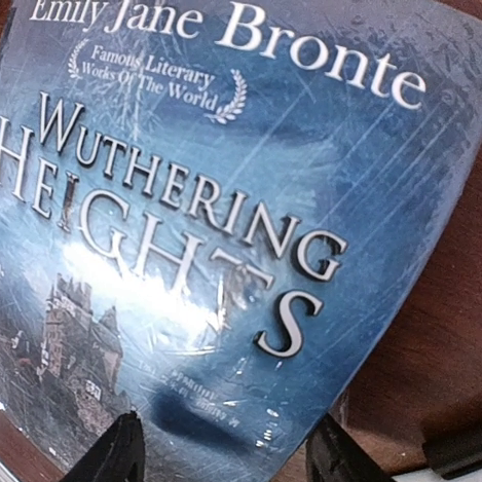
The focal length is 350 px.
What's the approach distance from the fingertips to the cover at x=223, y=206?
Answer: 7 mm
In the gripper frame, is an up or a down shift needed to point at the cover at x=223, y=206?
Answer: up
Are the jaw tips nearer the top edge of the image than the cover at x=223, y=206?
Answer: no
